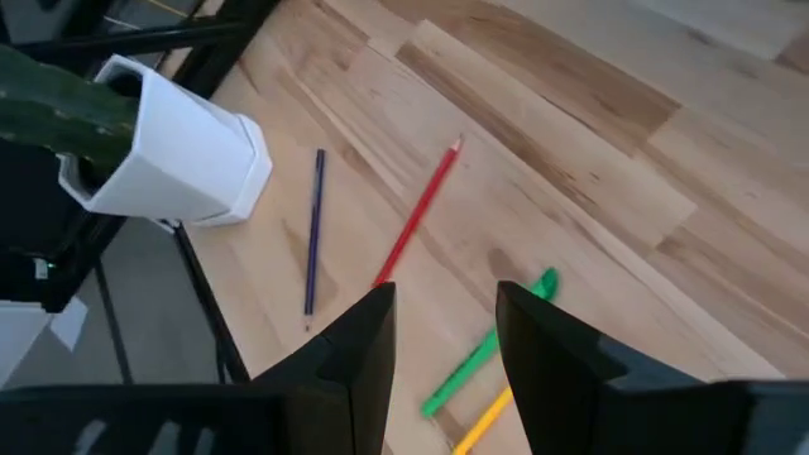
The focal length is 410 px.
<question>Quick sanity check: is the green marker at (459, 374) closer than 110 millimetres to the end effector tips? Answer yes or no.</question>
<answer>No.</answer>
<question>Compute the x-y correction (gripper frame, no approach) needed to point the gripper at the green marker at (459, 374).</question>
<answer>Right: 22 millimetres, down: 139 millimetres.</answer>
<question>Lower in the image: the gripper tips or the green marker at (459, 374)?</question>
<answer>The green marker at (459, 374).</answer>
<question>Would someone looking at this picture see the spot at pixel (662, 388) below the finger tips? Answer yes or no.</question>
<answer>Yes.</answer>
